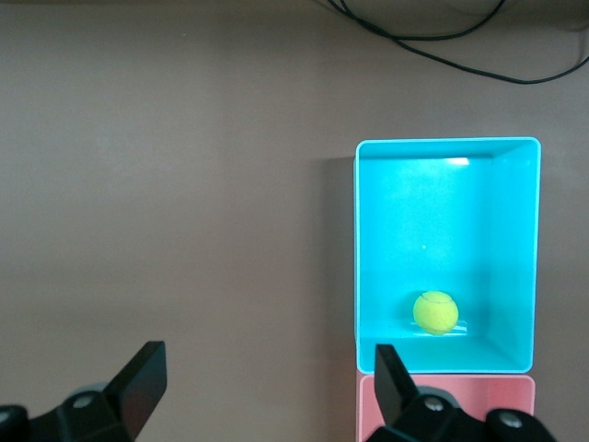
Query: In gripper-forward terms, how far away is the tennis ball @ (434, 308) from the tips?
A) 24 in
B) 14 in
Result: B) 14 in
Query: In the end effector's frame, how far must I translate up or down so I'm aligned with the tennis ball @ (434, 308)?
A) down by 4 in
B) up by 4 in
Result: A) down by 4 in
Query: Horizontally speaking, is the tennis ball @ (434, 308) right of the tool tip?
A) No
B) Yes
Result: B) Yes
